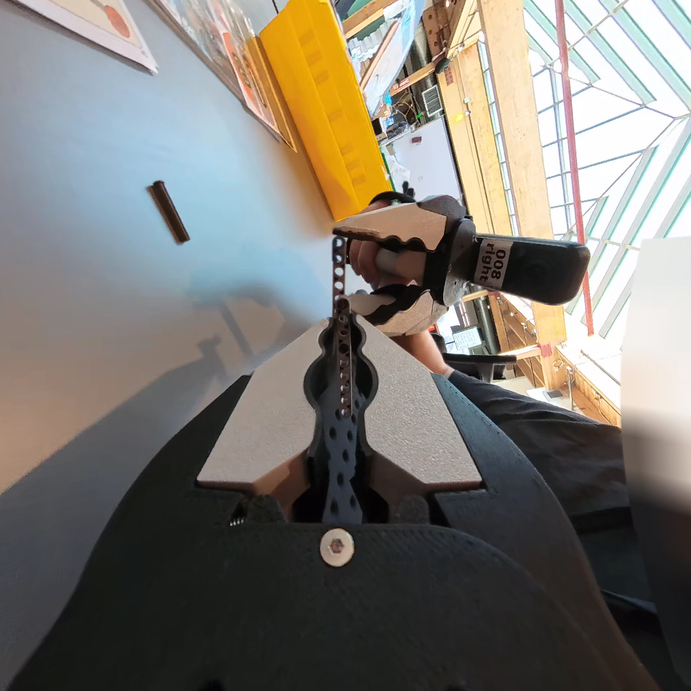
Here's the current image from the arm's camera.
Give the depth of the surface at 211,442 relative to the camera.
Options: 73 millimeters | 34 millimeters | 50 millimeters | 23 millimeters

73 millimeters

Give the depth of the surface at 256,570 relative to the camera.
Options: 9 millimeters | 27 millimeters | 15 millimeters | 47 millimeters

47 millimeters

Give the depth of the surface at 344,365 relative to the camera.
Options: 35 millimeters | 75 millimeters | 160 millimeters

160 millimeters

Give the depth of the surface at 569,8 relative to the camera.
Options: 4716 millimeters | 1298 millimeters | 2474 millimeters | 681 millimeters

4716 millimeters

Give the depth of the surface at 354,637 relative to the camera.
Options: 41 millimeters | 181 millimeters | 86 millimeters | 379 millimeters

41 millimeters

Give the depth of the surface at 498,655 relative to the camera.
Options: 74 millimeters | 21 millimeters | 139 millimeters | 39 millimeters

39 millimeters

